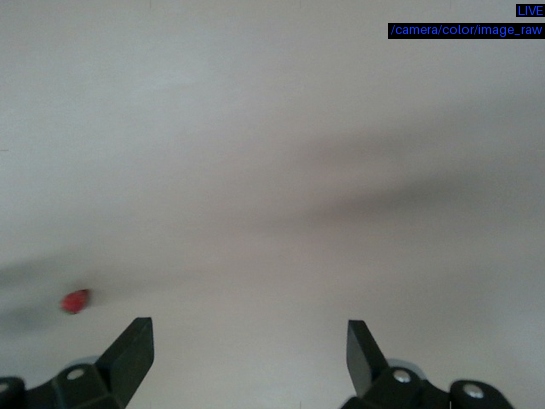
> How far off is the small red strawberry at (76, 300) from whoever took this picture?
468 mm.
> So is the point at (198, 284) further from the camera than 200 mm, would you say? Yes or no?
Yes
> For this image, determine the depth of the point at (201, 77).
384 mm, roughly.
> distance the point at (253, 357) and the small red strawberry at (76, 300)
I get 272 mm.
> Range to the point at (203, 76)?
Roughly 383 mm from the viewpoint.
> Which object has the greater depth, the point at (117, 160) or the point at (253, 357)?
The point at (253, 357) is further.
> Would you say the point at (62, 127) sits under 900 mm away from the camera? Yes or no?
Yes
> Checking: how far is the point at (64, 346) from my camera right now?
Around 524 mm.
